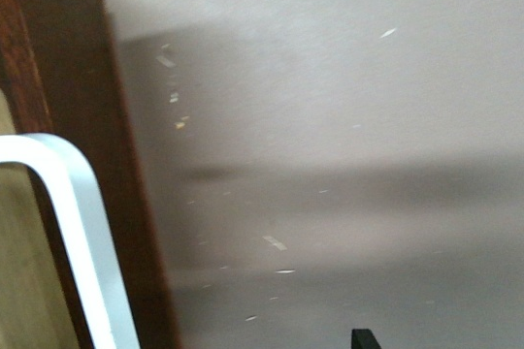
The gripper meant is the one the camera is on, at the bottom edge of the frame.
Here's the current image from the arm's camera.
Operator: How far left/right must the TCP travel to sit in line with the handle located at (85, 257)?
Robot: Left by 4.6 centimetres
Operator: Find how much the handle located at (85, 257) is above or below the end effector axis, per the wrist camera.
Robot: Up by 4.9 centimetres
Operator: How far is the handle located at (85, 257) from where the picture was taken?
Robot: Approx. 11.9 centimetres
